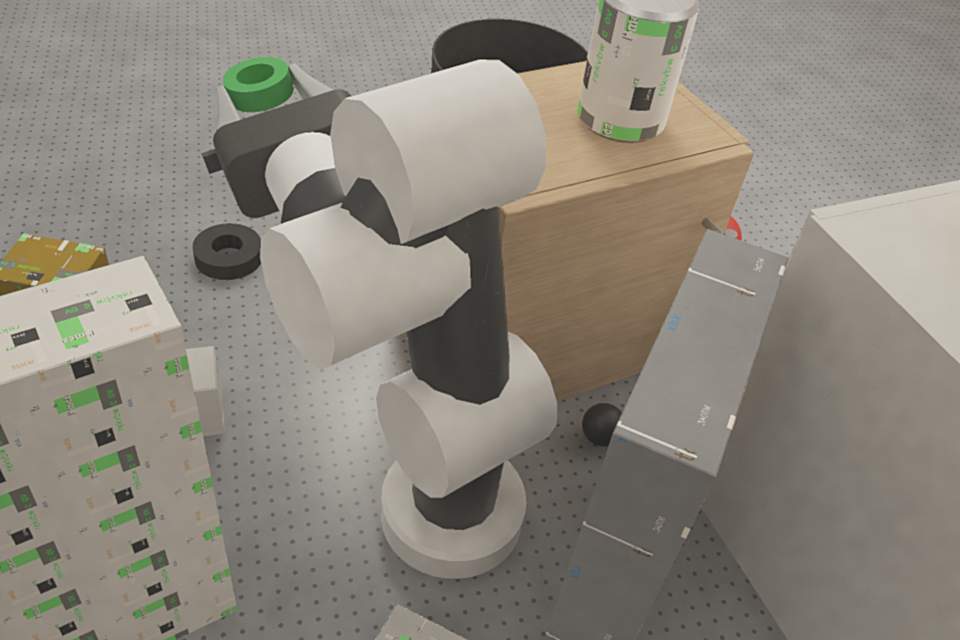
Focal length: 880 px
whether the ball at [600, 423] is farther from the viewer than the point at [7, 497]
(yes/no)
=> Yes
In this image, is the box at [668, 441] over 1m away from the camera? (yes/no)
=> No
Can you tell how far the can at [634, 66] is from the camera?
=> Roughly 0.657m
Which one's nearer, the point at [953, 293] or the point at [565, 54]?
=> The point at [953, 293]
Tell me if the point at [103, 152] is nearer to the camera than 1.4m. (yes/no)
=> Yes
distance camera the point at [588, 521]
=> Roughly 0.518m
